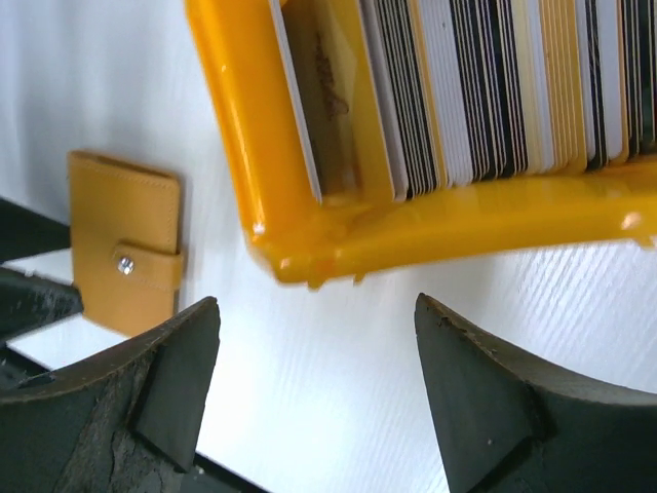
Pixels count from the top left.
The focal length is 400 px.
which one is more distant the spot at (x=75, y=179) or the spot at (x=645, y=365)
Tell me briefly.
The spot at (x=75, y=179) sits farther back.
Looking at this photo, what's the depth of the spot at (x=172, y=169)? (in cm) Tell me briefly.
I'd estimate 22.7 cm.
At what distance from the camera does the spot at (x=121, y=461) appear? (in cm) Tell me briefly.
7.5 cm, roughly.
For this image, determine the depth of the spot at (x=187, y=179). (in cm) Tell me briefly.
Roughly 22.5 cm from the viewpoint.
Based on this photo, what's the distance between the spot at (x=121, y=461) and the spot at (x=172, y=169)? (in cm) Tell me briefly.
Somewhere around 18.1 cm.
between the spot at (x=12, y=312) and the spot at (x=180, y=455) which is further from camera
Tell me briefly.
The spot at (x=12, y=312) is further away.
